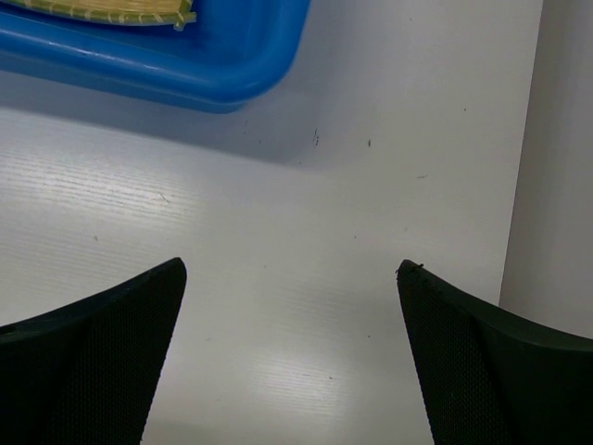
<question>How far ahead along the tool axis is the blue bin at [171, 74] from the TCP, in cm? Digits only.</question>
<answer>11.8</answer>
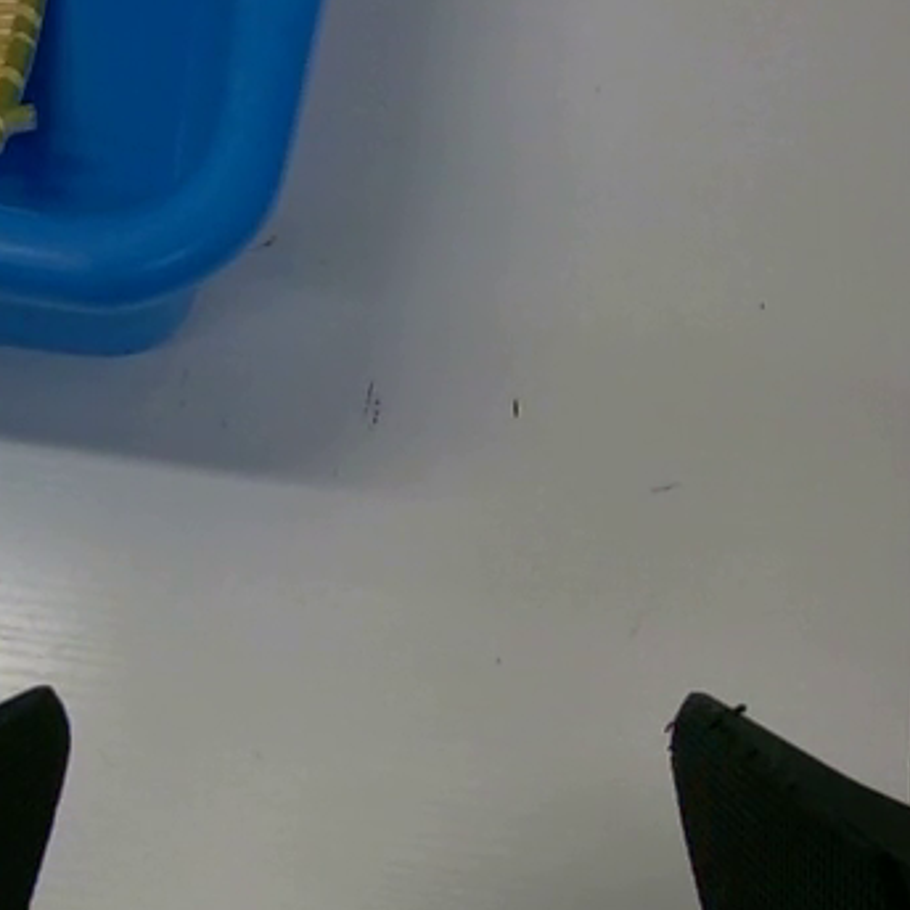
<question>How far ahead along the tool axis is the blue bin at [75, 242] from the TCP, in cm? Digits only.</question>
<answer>13.5</answer>
